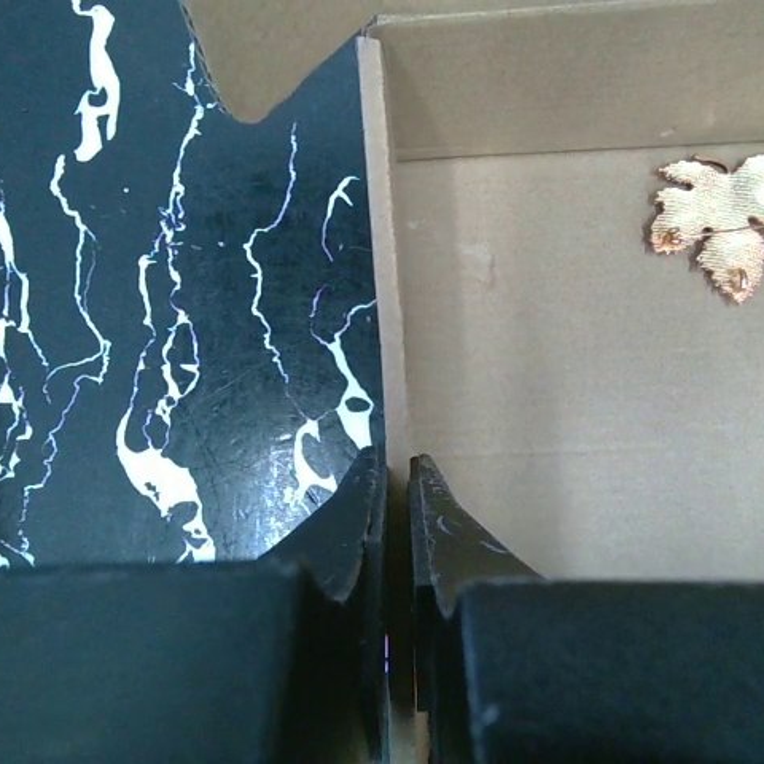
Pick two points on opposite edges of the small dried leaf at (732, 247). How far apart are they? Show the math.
Real size: about 3.8 cm
Opposite edges: (727, 172), (736, 302)
Size in the image = sqrt((736 - 727)^2 + (302 - 172)^2) = 130 px
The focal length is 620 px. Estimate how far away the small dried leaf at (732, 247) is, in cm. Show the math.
Depth = focal length * real size / size in the image = 620 * 3.8 / 130 = 18.1 cm
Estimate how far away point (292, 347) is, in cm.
18.9
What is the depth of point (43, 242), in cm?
19.4
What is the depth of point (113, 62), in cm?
19.9
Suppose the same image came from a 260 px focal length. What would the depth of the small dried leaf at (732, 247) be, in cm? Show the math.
Depth = focal length * real size / size in the image = 260 * 3.8 / 130 = 7.6 cm
